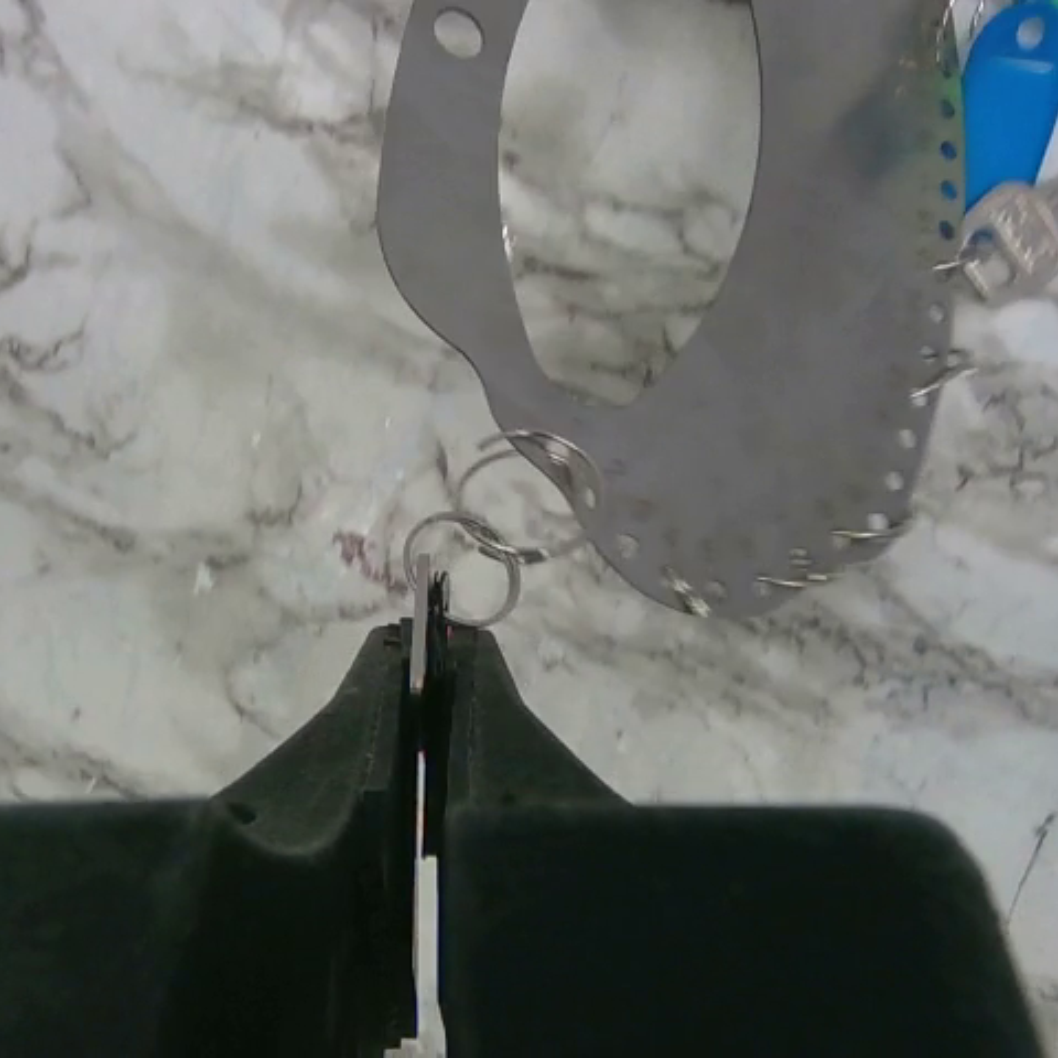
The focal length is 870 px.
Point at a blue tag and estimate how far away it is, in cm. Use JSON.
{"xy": [1023, 60], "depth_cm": 18.4}
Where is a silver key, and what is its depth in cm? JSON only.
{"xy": [1023, 221], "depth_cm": 19.2}
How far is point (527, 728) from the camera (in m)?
0.096
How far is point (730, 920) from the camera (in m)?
0.030
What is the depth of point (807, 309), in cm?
20.2
